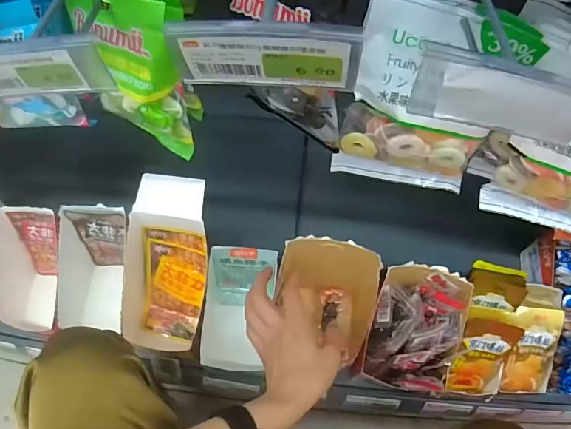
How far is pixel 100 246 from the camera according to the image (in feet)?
1.974

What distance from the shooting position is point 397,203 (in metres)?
0.711

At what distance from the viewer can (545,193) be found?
0.373m

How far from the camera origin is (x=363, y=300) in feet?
2.063

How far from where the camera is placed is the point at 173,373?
577 mm

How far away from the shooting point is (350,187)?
0.705m

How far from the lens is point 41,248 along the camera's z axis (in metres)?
0.609

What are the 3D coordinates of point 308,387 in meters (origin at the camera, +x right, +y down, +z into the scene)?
(0.023, 0.154, 0.387)

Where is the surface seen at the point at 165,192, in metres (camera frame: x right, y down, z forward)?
(-0.141, -0.028, 0.528)

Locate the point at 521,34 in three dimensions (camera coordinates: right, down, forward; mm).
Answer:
(168, -134, 275)

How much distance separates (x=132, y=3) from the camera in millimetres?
283

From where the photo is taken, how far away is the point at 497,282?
0.513 metres
